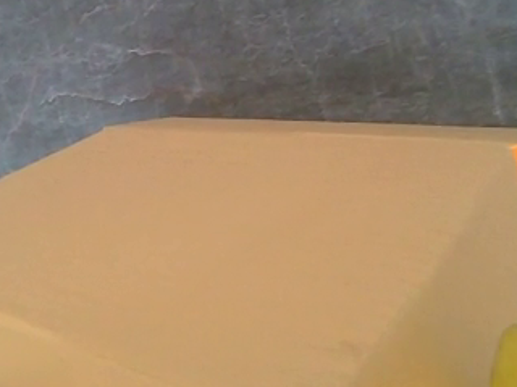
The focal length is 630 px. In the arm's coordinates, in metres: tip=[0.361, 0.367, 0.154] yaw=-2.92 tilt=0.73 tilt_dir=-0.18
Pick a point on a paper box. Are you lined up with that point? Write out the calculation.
Paper box: pixel (218, 250)
Going straight down, the gripper lands at: (266, 315)
Gap right in the image ≈ -0.024 m
Gap up in the image ≈ -0.001 m
Image right, in the arm's axes = (cos(yaw), sin(yaw)) = (cos(-2.92), sin(-2.92)) = (-0.976, -0.220)
Image up, in the arm's axes = (-sin(yaw), cos(yaw)) = (0.220, -0.976)
Move = gap right × image right + gap up × image up = -0.024 × (-0.976, -0.220) + (-0.001) × (0.220, -0.976) = (0.023, 0.006) m
Target = tip + move = (0.361, 0.367) + (0.023, 0.006) = (0.384, 0.373) m
Length of the move = √(0.023² + 0.006²) = 0.024 m
Lined up (within 0.02 m)? 0.024 ≥ 0.02, so no
